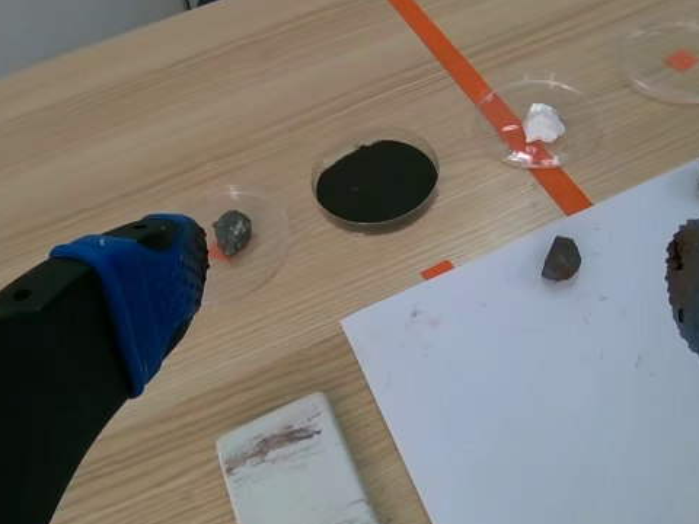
1. For this image, is the white sheet at 602,405 less than 20 cm away from the camera?
Nope
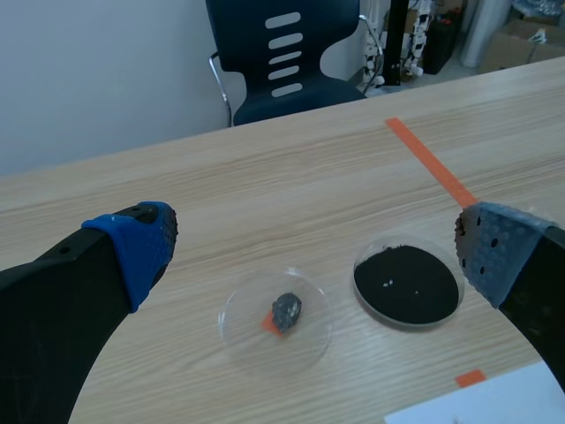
2. For this image, is the black powder dish at 408,284 less than 20 cm away from the camera?
Nope
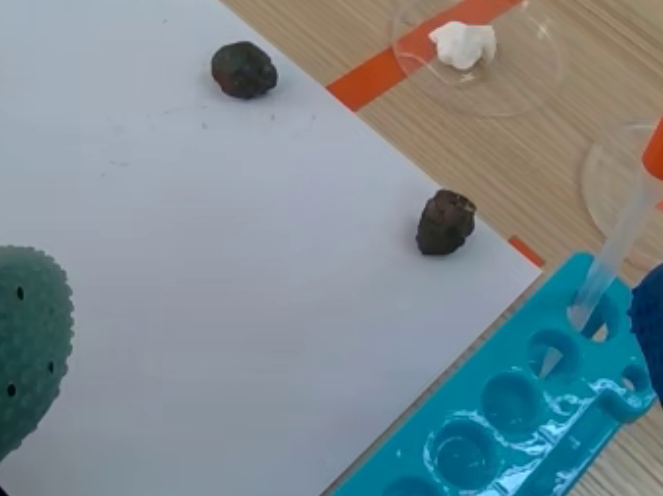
3. For this image, is the sheet at 81,134 less than 73 cm away from the camera?
Yep
